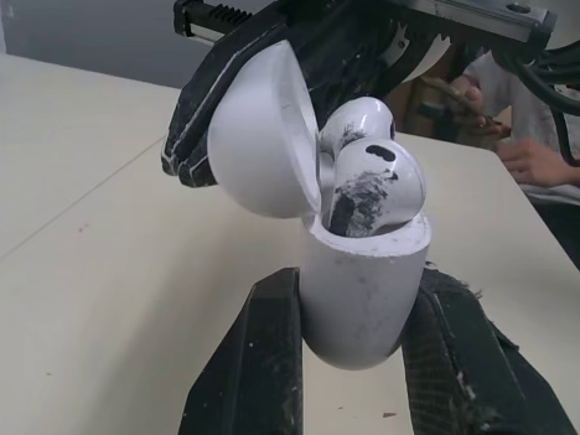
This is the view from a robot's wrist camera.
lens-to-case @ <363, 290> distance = 71 millimetres
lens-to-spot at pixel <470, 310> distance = 71 millimetres
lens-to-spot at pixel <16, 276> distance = 263 millimetres
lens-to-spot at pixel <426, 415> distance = 69 millimetres
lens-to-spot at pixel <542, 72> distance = 236 millimetres
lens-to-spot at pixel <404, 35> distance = 150 millimetres
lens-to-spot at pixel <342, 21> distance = 137 millimetres
